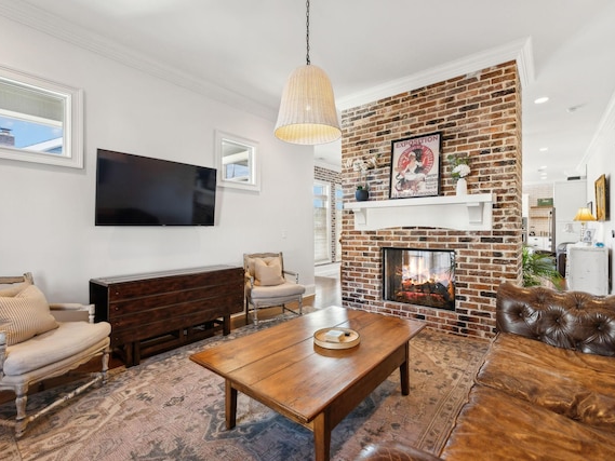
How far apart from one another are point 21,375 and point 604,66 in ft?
18.5

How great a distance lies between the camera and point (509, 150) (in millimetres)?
3125

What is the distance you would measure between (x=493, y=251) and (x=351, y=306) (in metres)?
1.88

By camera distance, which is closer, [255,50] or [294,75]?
[294,75]

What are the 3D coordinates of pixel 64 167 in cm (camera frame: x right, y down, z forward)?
(-210, -54, 278)

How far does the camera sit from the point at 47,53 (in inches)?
106

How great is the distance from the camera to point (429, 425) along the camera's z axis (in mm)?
1864

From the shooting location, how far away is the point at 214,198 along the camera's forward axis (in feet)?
12.4

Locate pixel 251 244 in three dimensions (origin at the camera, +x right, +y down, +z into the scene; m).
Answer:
(-0.76, 0.19, 4.35)

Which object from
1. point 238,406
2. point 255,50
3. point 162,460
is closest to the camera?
point 162,460

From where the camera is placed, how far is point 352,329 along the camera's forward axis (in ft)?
7.27

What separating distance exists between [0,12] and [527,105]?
5708mm

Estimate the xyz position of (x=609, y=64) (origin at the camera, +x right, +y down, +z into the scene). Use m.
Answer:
(3.16, -1.74, 3.25)

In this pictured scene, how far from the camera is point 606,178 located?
16.3ft

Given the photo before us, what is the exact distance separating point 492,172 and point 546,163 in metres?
6.44

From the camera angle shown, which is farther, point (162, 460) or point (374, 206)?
point (374, 206)

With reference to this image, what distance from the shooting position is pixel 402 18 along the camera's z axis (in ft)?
8.64

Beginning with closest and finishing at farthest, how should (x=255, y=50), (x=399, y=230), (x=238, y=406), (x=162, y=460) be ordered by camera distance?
(x=162, y=460) < (x=238, y=406) < (x=255, y=50) < (x=399, y=230)

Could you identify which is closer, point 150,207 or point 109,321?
point 109,321

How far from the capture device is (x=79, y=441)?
1.79 m

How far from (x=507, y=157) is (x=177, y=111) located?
353 cm

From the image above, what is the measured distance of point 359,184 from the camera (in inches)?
167

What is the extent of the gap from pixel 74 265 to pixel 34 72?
1608mm
